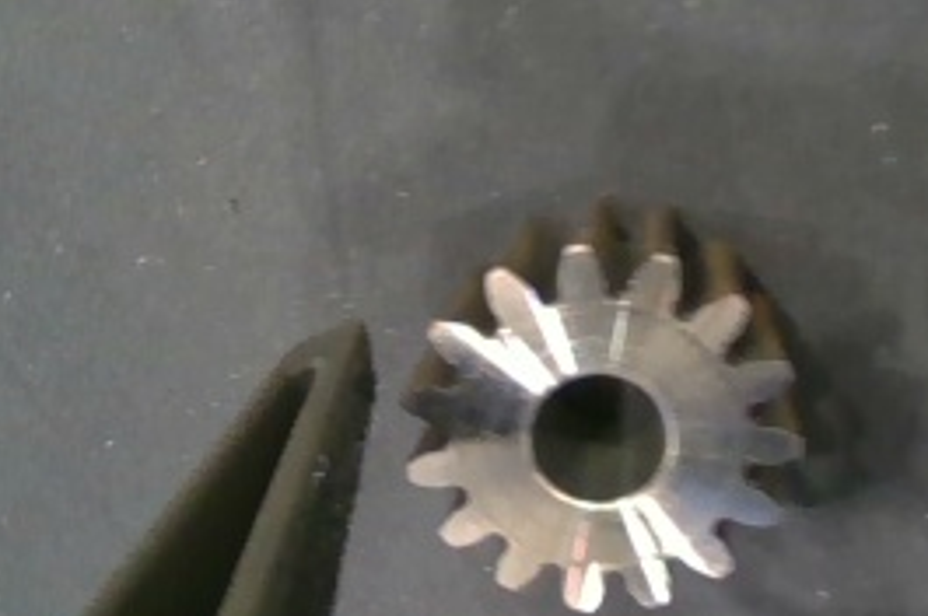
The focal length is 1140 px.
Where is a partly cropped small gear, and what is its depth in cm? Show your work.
Location: (600, 435)
Edges: (420, 484), (789, 371)
Apparent size = √((789 - 420)² + (484 - 371)²) = 386 px
True size ≈ 4.2 cm
Distance from the camera = focal length × true size / apparent size = 1140 × 4.2 / 386 = 12.4 cm
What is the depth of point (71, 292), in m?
0.147
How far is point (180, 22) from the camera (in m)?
0.134
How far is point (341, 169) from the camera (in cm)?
14.0
